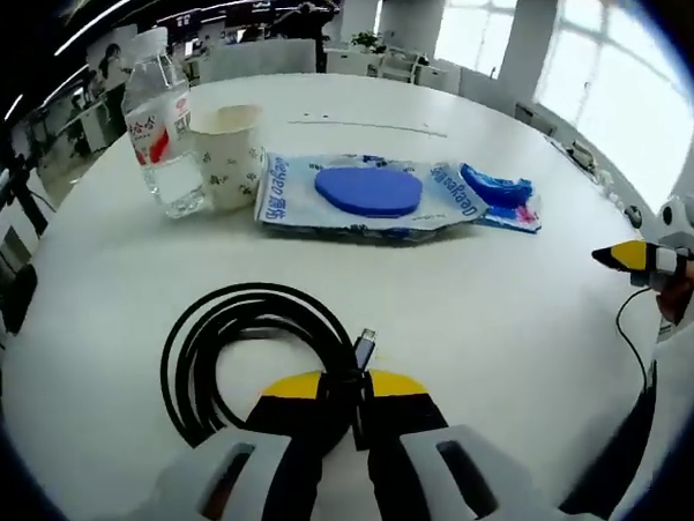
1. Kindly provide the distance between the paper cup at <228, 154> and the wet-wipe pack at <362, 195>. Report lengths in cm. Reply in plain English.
About 11.9 cm, straight-line.
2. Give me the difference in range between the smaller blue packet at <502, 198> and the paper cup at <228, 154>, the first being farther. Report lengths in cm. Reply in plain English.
Looks like 10.3 cm.
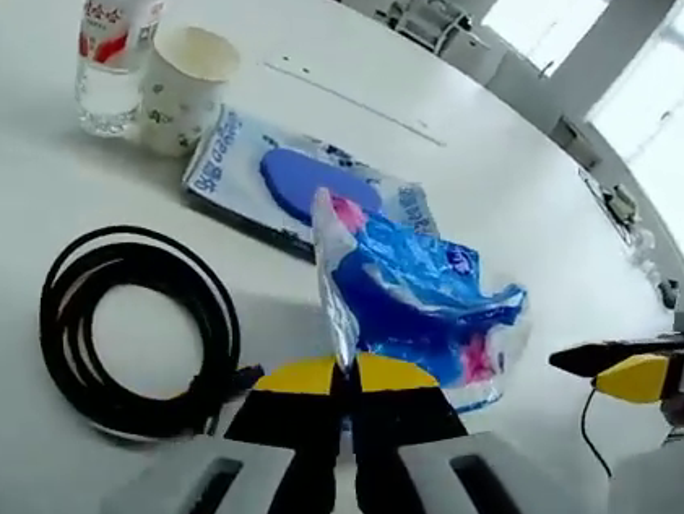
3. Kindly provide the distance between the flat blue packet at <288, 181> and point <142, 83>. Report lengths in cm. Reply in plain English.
About 13.4 cm, straight-line.
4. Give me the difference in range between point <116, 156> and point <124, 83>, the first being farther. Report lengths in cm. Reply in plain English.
Looks like 2.8 cm.
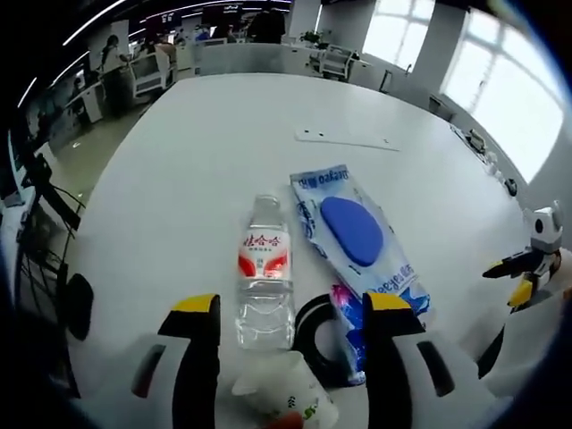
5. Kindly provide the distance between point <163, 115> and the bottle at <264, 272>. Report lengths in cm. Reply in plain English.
About 52.5 cm, straight-line.
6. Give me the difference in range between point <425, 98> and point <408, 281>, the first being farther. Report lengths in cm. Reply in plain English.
Looks like 86.2 cm.
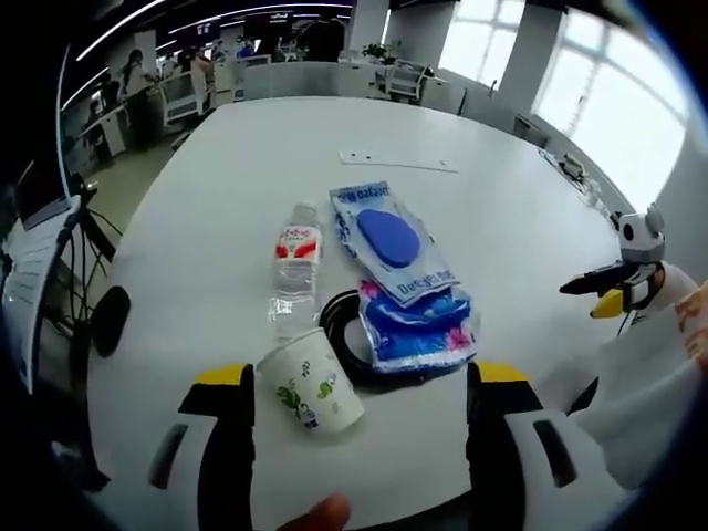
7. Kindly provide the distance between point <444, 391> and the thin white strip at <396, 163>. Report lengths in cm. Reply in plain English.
About 44.6 cm, straight-line.
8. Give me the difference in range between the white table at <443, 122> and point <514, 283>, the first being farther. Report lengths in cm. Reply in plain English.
Looks like 46.3 cm.
